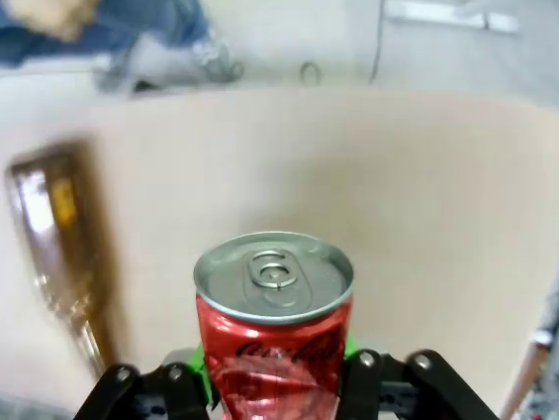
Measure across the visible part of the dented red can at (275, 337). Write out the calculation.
True span ~ 4.6 cm
Edge pixels: (201, 337), (346, 337)
Span in pixels = 346 - 201 = 145 px
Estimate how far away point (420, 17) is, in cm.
83.9
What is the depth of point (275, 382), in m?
0.107
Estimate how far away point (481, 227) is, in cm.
19.5
